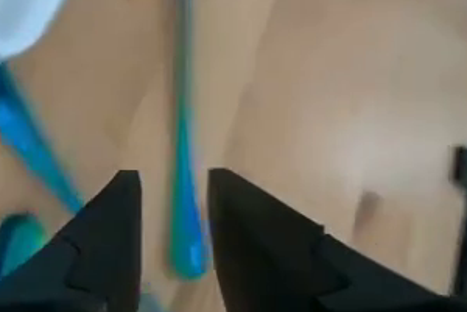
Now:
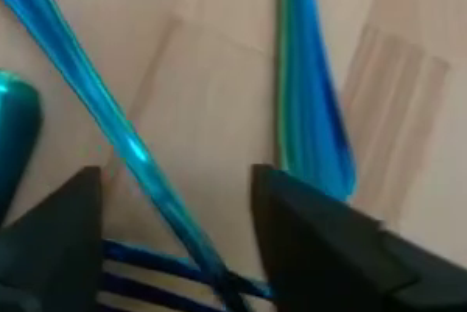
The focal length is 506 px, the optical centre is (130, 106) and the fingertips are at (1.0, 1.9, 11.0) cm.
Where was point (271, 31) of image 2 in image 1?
[165, 181]
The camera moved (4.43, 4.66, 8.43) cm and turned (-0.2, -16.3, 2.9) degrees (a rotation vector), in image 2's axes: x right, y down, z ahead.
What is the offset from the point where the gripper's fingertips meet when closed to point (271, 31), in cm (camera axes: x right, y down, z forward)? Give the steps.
Match in image 1: (165, 181)
Lens distortion: small
With the camera's turn undone = (165, 181) rotated by (0.2, 16.3, -2.9) degrees = (321, 178)
Shift in y = 178 - 31 = 147 px
Pixels from centre = 178 - 106 = 72 px
Depth = (focal length * move down - pixels from centre * move ahead) / shift = (506 * 4.66 - 72 * 8.43) / 147 = (2357.96 - 606.96) / 147 = 1751 / 147 = 11.9 cm
Right of the camera = (x - centre x) * depth / focal length = (271 - 130) * 11.9 / 506 = 3.3 cm
Down from the camera = (y - centre y) * depth / focal length = (31 - 106) * 11.9 / 506 = -1.8 cm
From the fingertips = (right, down, depth) - fingertips = (3.3, -1.8, 11.9) - (1.0, 1.9, 11.0) = (2.3, -3.7, 0.9) cm
Would closing now pinch that exact spot? no
